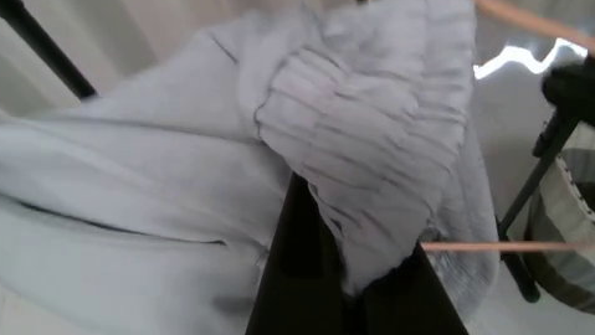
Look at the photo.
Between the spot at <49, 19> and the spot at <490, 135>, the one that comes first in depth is the spot at <49, 19>.
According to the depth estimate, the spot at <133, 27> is 111 cm from the camera.
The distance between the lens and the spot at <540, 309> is 111 cm.
